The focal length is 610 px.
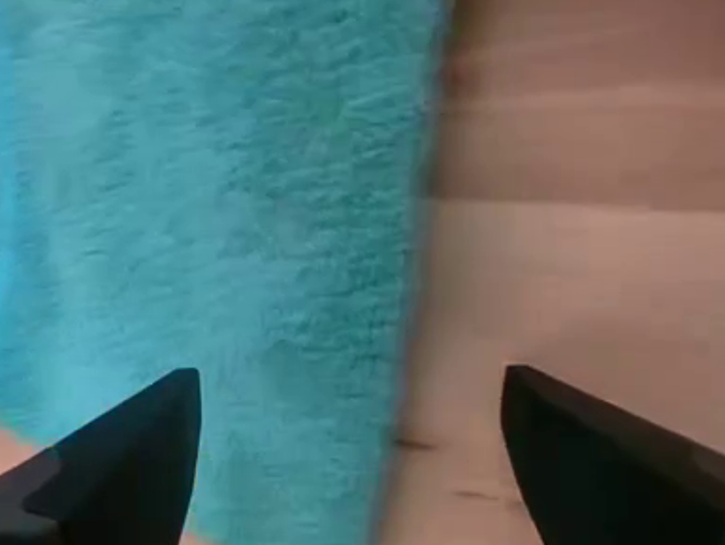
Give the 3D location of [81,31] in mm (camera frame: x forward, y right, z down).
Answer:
(138, -66, -57)

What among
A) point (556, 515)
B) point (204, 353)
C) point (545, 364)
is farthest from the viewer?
point (204, 353)

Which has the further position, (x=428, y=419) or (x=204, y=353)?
(x=204, y=353)

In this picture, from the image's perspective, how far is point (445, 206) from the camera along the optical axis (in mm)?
111

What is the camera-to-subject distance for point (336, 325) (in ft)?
0.414

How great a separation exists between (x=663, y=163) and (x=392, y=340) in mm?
55

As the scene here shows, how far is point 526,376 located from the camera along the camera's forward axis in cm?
10.3

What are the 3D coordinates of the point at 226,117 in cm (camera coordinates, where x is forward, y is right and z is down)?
(12.4, -2.8, -3.2)

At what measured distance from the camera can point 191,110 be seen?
128 mm

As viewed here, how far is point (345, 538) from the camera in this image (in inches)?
5.61

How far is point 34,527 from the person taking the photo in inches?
2.06

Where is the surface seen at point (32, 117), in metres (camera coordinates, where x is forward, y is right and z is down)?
(0.155, -0.088, -0.041)

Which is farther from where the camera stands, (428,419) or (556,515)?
(428,419)

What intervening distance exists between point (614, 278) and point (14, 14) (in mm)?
152

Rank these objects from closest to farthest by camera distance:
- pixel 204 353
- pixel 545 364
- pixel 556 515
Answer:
1. pixel 556 515
2. pixel 545 364
3. pixel 204 353

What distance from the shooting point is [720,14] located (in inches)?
3.35

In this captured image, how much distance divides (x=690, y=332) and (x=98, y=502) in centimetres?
8.7

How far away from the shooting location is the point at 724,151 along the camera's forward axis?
0.293ft

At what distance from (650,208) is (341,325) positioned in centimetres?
5.9

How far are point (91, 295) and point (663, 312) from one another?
0.445 ft

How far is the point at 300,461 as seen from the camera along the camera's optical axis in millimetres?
141

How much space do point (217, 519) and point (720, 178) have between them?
5.44 inches

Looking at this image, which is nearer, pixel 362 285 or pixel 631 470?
pixel 631 470
